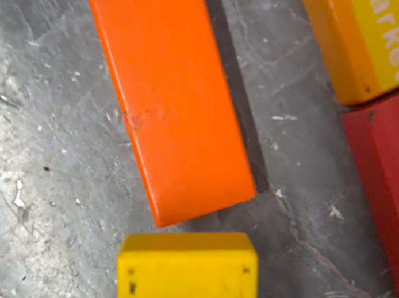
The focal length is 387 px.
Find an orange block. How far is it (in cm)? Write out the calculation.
Location: (171, 94)
Endpoints: (122, 111), (225, 80)
Size in the image = √((225 - 122)² + (111 - 80)²) = 108 px
Real size ≈ 2.8 cm
Distance = focal length × real size / size in the image = 387 × 2.8 / 108 = 10.0 cm
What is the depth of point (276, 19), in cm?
11.4
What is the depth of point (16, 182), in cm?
11.8
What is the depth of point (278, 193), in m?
0.120
